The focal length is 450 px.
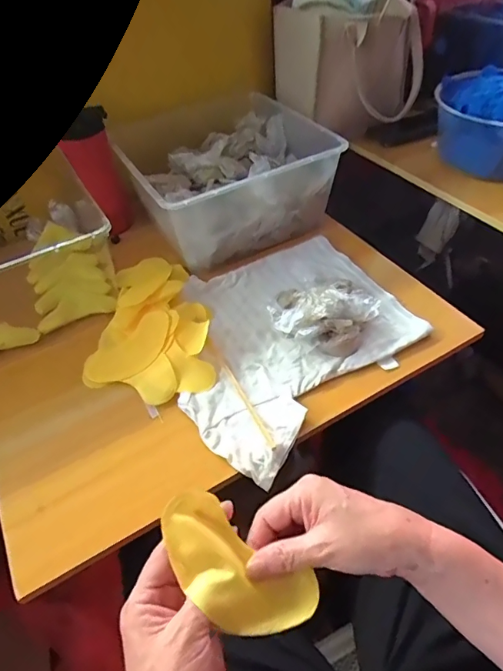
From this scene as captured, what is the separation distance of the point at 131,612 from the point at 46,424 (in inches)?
11.87

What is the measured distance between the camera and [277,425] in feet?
1.640

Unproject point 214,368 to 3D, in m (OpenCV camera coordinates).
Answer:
(-0.047, 0.041, 0.563)

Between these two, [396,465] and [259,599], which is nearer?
[259,599]

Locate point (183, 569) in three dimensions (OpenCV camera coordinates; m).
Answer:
(-0.046, 0.157, 0.302)

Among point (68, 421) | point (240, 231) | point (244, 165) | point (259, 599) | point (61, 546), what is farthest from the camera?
point (244, 165)

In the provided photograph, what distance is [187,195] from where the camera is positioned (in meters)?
0.702

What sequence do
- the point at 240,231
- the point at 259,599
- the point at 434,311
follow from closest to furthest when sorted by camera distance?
the point at 259,599 < the point at 434,311 < the point at 240,231

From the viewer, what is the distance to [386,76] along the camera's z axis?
0.800 meters

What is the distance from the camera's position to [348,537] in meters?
0.303

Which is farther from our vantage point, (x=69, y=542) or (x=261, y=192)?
(x=261, y=192)

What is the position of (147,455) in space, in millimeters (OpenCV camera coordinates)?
(-116, 134, 499)

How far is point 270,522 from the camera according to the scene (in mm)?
331

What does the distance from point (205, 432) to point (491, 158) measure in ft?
2.015

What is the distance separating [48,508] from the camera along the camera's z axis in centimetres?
45.9

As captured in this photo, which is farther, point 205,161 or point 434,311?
point 205,161

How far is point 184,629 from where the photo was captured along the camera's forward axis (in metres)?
0.277

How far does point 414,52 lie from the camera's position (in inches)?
30.24

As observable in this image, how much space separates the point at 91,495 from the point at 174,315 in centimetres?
24.3

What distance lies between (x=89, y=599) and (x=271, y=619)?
1.578ft

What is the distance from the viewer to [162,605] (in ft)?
0.988

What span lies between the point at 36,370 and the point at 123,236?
30.4 centimetres

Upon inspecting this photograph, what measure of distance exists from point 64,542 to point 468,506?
1.400ft
